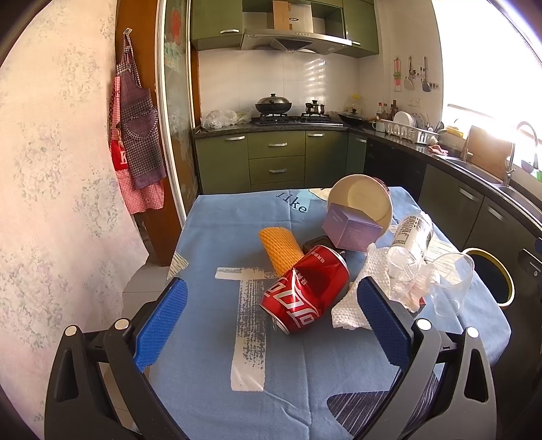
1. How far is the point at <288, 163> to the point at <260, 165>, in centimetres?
22.4
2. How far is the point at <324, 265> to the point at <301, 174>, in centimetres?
155.2
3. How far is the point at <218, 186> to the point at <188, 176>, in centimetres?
37.9
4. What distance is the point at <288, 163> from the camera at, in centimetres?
164.0
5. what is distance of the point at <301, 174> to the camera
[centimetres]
170.8
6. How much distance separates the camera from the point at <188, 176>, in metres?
1.282
